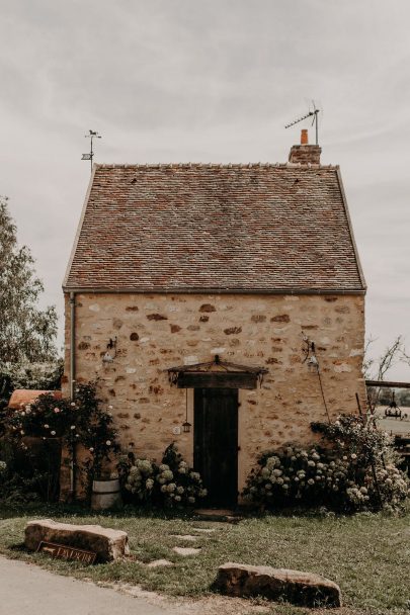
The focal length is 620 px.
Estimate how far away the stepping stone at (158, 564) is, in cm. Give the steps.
Edges: (147, 565), (173, 563)
Real size: about 30.1 cm
Size in the image = sqrt((173 - 147)^2 + (565 - 563)^2) = 26 px
Depth = focal length * real size / size in the image = 620 * 30.1 / 26 = 717.8 cm
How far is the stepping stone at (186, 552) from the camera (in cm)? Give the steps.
Edges: (172, 549), (200, 551)
Real size: about 34.5 cm
Size in the image = sqrt((200 - 172)^2 + (551 - 549)^2) = 28 px
Depth = focal length * real size / size in the image = 620 * 34.5 / 28 = 763.9 cm
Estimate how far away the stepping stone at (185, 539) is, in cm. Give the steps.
Edges: (171, 536), (197, 539)
Real size: about 35.9 cm
Size in the image = sqrt((197 - 171)^2 + (539 - 536)^2) = 26 px
Depth = focal length * real size / size in the image = 620 * 35.9 / 26 = 856.1 cm
